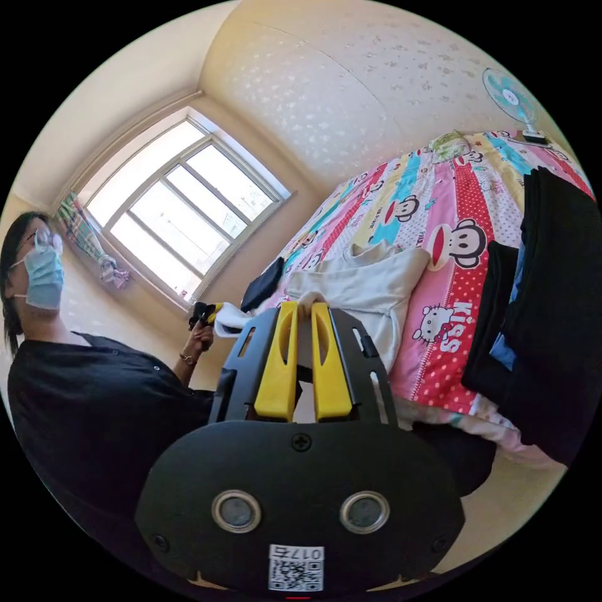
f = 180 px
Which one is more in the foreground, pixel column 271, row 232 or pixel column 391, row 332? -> Pixel column 391, row 332.
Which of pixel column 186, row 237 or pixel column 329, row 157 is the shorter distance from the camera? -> Pixel column 329, row 157.
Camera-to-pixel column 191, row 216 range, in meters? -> 2.04 metres.
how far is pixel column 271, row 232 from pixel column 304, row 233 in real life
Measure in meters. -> 0.98 metres.
